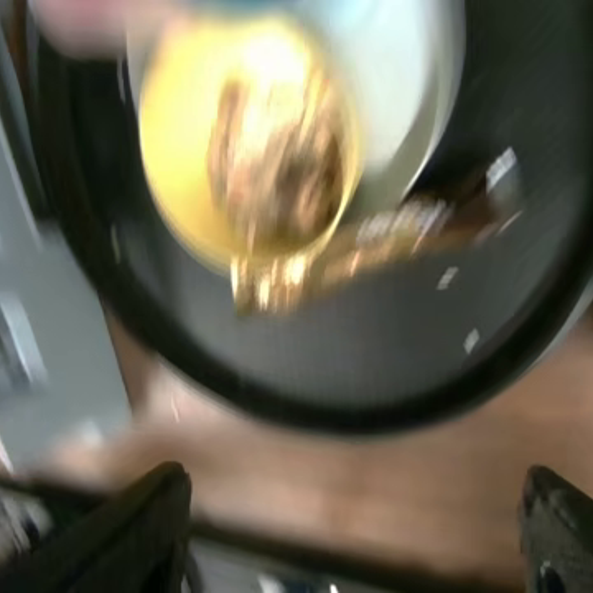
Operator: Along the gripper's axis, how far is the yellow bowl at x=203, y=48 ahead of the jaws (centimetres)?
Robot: 21.0cm ahead.
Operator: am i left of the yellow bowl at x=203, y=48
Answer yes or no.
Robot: No.
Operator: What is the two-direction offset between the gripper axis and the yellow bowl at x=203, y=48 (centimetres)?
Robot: Move 7.3cm left and 7.3cm up.
